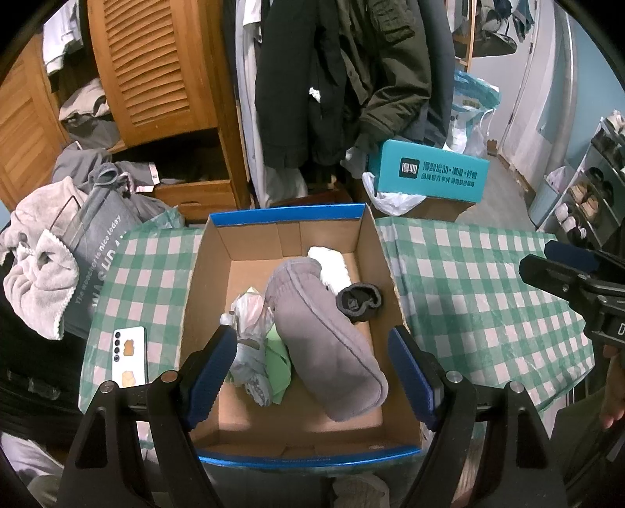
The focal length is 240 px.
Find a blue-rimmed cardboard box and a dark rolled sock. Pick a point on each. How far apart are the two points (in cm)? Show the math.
Blue-rimmed cardboard box: at (288, 213), depth ≈ 32.1 cm
Dark rolled sock: at (359, 302), depth ≈ 28.5 cm
Offset across the image ≈ 14.7 cm
Depth offset = 32.1 - 28.5 = 3.6 cm
Total distance = sqrt(offset across the image^2 + depth offset^2) = sqrt(14.7^2 + 3.6^2) = 15.1 cm
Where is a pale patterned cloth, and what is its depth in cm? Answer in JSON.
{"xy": [250, 325], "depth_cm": 26.9}
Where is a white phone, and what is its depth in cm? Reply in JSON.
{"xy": [128, 356], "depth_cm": 29.0}
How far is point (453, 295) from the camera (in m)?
0.359
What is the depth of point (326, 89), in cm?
46.0
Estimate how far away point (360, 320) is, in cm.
28.5
